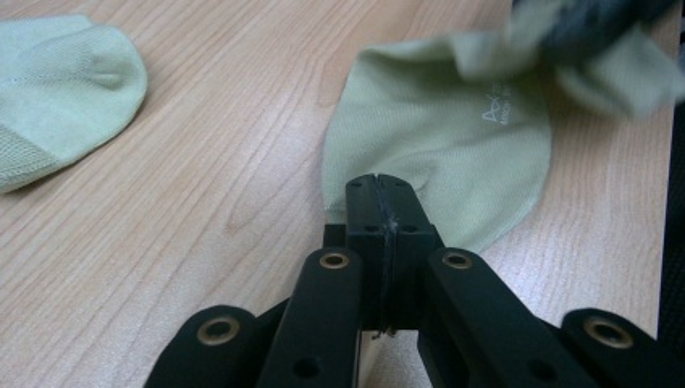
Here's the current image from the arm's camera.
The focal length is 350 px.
How far is point (222,47) beyond point (222,257) as seen from the camera?
Options: 4.6 centimeters | 2.5 centimeters
4.6 centimeters
Need depth of point (417,128) from the camera.
Options: 11.6 centimeters | 5.7 centimeters | 2.8 centimeters | 1.4 centimeters
11.6 centimeters
Say which is more distant from the camera: point (225,20) or point (464,286).
Options: point (464,286) | point (225,20)
point (225,20)
how much deeper in the frame is point (545,86) than point (488,185)
Options: 3.8 centimeters | 6.0 centimeters | 1.6 centimeters | 2.4 centimeters
3.8 centimeters
